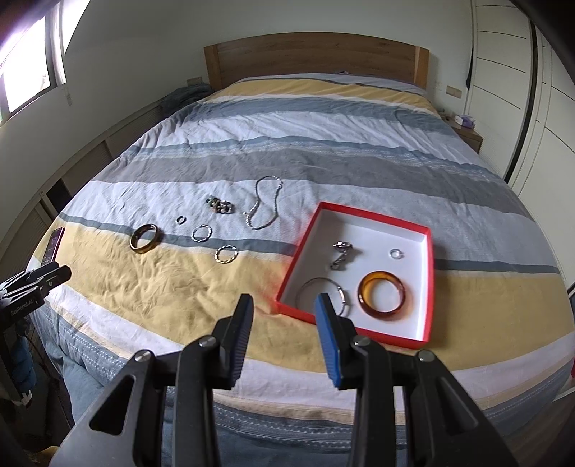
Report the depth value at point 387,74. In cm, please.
About 121.4cm.

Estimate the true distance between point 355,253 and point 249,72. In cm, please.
About 181.6cm.

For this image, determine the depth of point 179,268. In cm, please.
About 34.8cm.

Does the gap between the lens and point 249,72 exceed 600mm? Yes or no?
Yes.

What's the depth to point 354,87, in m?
About 1.115m.

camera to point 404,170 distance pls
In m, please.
About 0.498m.

